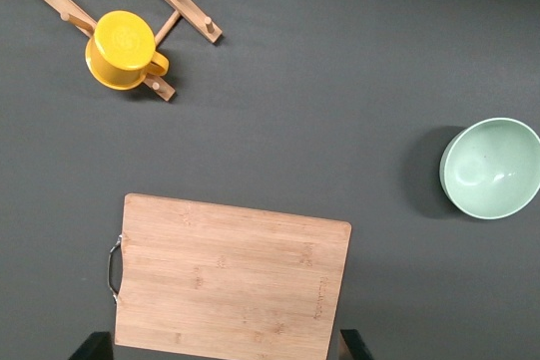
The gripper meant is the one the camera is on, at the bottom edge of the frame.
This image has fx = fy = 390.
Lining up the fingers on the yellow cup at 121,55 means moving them 0.136 m to the left and 0.211 m up.
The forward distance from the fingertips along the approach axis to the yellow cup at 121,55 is 0.286 m.
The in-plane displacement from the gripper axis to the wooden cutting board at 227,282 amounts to 0.027 m to the left and 0.082 m down.
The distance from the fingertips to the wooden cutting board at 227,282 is 0.415 m.
